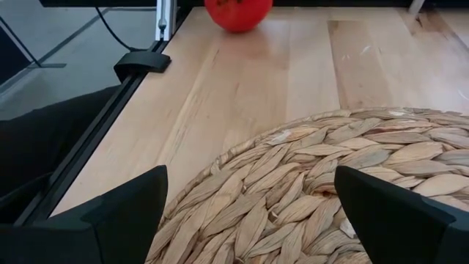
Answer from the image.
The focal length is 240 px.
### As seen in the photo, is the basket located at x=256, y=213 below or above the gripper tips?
below

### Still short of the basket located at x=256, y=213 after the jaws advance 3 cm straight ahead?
no

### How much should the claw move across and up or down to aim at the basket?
0.3 cm right, then 3.5 cm down

